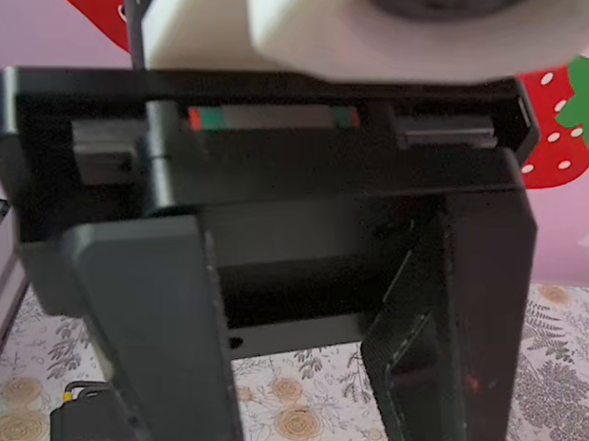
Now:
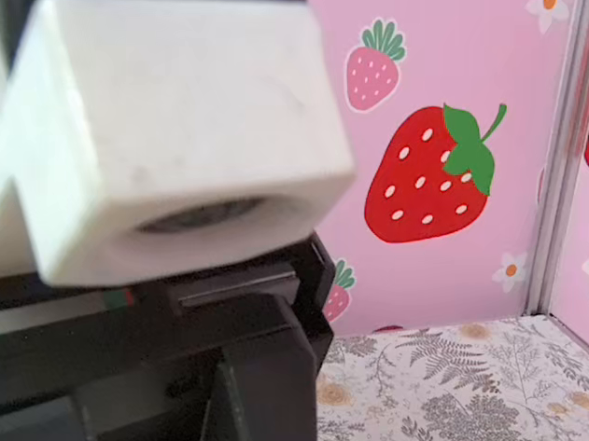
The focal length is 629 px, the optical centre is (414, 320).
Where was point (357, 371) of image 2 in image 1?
hidden
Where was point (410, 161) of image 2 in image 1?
hidden
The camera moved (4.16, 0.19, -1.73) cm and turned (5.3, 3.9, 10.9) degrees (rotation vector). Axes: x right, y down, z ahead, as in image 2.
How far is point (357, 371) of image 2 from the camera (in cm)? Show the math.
In image 1: hidden, so can't triangulate
Depth by eye ≈ 72.8 cm
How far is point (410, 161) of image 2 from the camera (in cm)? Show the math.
In image 1: hidden, so can't triangulate
Depth by eye ≈ 79.2 cm
